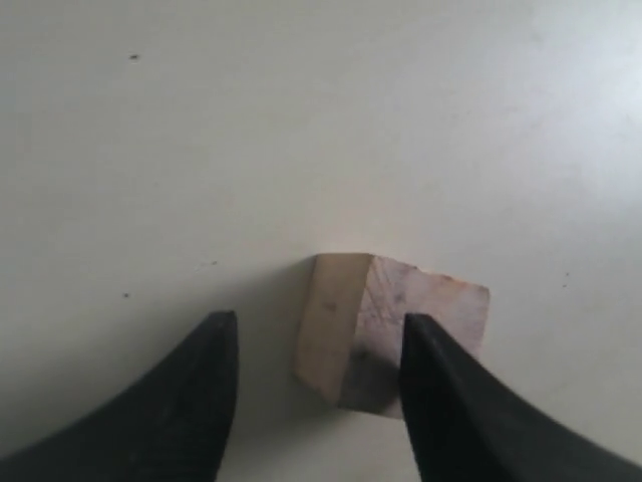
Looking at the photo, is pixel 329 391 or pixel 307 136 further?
pixel 307 136

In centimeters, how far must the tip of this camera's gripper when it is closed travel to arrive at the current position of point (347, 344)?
0.7

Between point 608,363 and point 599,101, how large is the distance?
0.11m

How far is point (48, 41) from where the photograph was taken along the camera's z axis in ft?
0.45

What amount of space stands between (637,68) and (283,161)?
0.18 metres

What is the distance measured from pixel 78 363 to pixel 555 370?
0.17 metres

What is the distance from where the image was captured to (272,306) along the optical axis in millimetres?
155

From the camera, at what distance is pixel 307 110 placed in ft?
0.54

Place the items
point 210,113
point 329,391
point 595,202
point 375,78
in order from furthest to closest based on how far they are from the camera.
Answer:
point 595,202 > point 375,78 > point 210,113 > point 329,391

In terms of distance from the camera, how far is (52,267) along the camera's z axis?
133 mm

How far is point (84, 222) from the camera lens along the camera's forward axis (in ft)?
0.45

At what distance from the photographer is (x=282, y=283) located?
15.7 centimetres

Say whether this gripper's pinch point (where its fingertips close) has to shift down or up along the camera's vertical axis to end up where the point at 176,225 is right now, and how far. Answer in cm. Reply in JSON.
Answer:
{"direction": "up", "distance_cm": 3.0}

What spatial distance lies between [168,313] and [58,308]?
2.8 cm

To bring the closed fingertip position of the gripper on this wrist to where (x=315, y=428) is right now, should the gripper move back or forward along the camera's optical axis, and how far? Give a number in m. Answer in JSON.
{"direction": "forward", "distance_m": 0.038}

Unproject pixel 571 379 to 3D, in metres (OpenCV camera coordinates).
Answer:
(0.101, 0.064, 0.200)

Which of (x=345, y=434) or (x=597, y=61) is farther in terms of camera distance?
(x=597, y=61)

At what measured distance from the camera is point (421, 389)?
0.10 m

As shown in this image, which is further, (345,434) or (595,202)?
(595,202)

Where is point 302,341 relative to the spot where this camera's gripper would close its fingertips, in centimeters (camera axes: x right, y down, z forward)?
(-0.7, 0.6, 3.3)

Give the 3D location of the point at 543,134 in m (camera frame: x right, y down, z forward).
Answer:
(0.092, -0.035, 0.203)

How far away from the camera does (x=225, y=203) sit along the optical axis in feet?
0.50

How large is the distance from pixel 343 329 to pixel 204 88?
0.273 feet

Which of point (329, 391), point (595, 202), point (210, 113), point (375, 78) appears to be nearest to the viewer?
point (329, 391)

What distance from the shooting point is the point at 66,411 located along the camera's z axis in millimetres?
132

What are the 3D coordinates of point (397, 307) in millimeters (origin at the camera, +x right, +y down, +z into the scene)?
(20, 23, 127)

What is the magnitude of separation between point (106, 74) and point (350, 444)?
0.445ft
